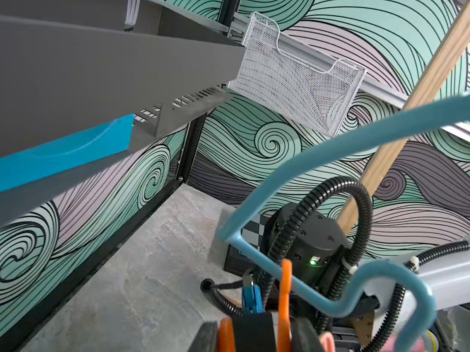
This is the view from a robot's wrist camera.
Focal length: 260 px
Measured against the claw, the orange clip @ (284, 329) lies right.
